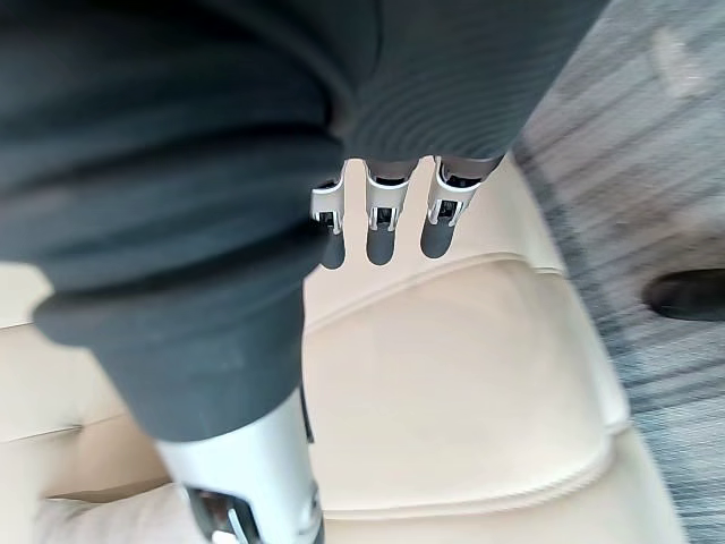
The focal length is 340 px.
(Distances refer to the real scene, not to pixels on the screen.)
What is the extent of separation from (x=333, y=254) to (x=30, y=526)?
30.25 inches

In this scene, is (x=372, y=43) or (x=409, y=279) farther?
(x=409, y=279)

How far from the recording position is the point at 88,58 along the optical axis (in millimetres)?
41

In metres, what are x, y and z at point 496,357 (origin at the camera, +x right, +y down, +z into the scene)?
(0.127, 0.064, 0.306)

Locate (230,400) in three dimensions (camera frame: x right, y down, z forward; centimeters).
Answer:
(-2.4, 2.2, 6.6)

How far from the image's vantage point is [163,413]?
64 millimetres

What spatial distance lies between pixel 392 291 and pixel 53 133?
0.254m

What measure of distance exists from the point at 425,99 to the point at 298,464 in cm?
8.5

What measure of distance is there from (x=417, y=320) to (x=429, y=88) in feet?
0.753

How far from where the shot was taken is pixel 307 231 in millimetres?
65

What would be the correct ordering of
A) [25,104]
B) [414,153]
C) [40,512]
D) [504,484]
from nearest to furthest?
[25,104] < [414,153] < [504,484] < [40,512]

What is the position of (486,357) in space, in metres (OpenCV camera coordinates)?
(0.116, 0.063, 0.301)

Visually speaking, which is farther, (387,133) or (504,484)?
(504,484)

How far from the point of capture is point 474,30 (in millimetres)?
57

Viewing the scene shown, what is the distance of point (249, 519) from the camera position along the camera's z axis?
77mm

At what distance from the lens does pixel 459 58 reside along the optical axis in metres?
0.061

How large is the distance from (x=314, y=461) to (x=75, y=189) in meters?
0.286

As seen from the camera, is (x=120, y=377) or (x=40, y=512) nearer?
(x=120, y=377)

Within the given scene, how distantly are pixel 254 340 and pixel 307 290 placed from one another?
0.764 ft

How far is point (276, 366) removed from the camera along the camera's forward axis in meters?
0.072

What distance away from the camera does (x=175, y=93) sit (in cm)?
4.5

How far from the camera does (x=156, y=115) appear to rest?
4.5cm

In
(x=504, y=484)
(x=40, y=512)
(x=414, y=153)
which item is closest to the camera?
(x=414, y=153)
